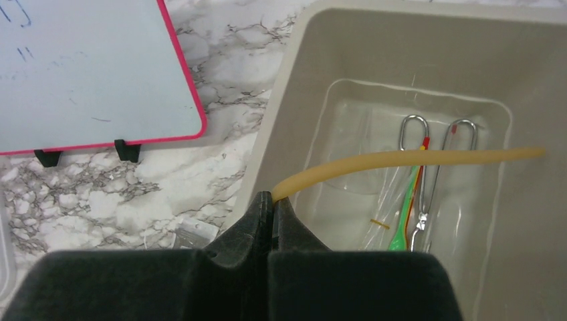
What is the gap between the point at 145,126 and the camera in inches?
14.77

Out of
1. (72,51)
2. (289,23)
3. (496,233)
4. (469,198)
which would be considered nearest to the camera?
(496,233)

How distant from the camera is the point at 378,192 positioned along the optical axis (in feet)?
1.064

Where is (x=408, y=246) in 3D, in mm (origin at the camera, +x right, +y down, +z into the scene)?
(127, 87, 298)

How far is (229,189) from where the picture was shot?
14.79 inches

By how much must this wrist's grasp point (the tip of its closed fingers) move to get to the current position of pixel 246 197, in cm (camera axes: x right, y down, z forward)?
(-2.3, 0.7, 6.2)

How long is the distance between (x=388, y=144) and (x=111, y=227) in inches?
15.43

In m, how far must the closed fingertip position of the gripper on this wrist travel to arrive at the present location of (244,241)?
0.066

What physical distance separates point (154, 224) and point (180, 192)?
0.185ft

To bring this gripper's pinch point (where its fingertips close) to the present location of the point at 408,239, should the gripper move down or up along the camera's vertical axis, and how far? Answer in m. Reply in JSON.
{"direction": "down", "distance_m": 0.062}

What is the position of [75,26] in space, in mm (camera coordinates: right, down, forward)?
(-232, -151, 318)

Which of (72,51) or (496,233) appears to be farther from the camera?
(72,51)

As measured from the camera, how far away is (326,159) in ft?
1.139

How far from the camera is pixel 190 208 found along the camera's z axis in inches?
15.11

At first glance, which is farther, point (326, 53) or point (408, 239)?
point (408, 239)

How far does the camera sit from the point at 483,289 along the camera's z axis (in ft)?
0.799

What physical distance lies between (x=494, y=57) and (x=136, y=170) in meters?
0.440

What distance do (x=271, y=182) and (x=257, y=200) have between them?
0.110 m

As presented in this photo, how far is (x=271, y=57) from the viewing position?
406 millimetres

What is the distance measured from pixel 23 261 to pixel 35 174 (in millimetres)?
137

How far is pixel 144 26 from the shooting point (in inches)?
11.83

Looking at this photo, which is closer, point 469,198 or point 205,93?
point 469,198

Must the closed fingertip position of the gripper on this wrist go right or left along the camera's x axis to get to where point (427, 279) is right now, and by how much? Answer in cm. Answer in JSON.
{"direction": "right", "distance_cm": 2.1}

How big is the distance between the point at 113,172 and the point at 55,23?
203mm

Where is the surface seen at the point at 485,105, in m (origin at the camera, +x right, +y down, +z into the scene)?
(0.201, -0.057, 0.287)

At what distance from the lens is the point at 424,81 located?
0.942 ft

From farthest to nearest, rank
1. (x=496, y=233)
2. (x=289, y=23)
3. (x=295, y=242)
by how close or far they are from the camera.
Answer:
(x=289, y=23) > (x=496, y=233) > (x=295, y=242)
